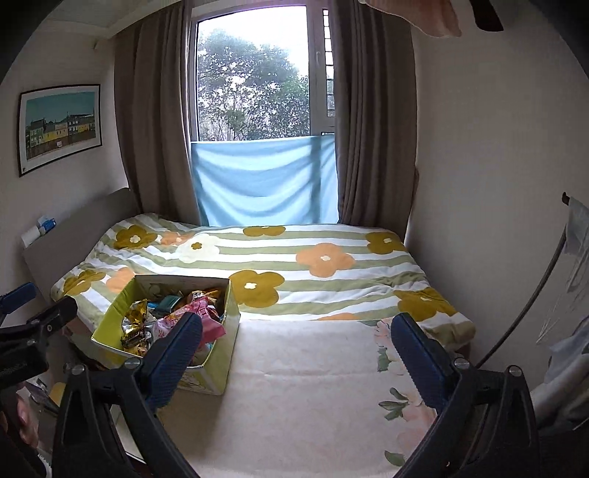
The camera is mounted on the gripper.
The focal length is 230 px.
depth to the bed seen at (313,353): 0.412 metres
greater camera distance (the spot at pixel (327,397), the spot at pixel (355,89)): the spot at pixel (355,89)
Euclidean the spot at pixel (308,373)–the bed seen at (313,353): 0.048 metres
the spot at pixel (122,278) z distance from camera: 0.772 metres
the spot at pixel (202,194) observed depth: 1.402 metres
the spot at pixel (308,373) depth from viewpoint: 0.371 metres
the spot at pixel (284,325) range from camera: 0.478 metres
